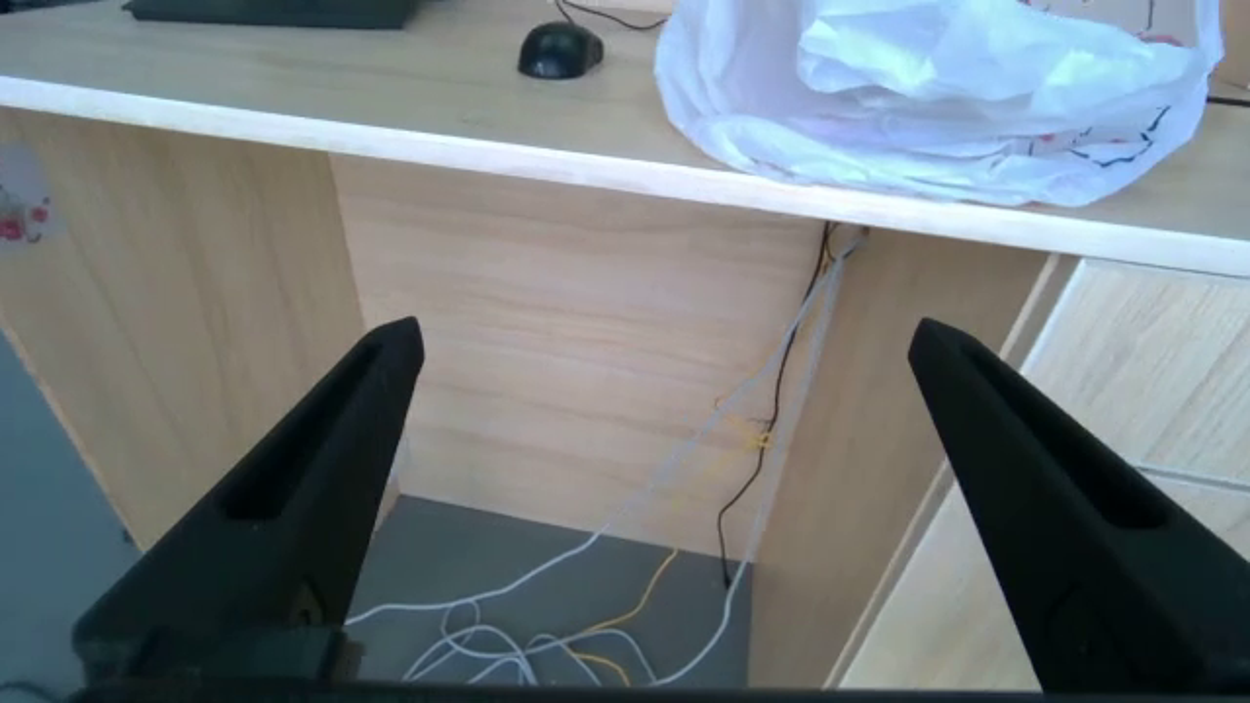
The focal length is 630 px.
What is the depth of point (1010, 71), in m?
0.238
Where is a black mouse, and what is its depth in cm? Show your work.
Pixel: (561, 49)
Edges: (522, 50), (602, 50)
Size in the image = 602 - 522 = 80 px
True size ≈ 5.7 cm
Depth = focal length × true size / size in the image = 630 × 5.7 / 80 = 44.9 cm
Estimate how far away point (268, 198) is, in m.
0.741
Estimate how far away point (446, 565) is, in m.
1.096
